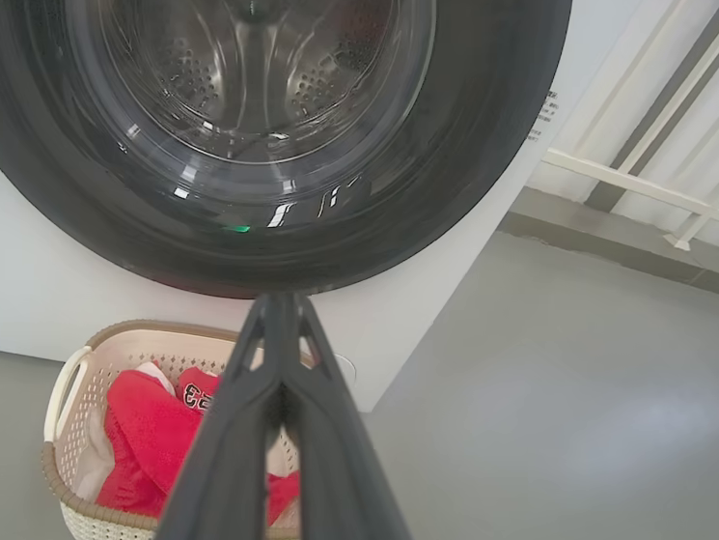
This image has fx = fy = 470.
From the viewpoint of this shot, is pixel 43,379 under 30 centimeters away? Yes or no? No
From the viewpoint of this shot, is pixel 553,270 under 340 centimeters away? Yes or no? Yes
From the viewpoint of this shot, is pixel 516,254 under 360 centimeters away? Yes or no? Yes
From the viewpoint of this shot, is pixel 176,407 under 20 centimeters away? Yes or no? No
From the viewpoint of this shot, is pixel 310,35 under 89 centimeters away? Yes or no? Yes
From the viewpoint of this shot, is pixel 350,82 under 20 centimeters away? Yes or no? No
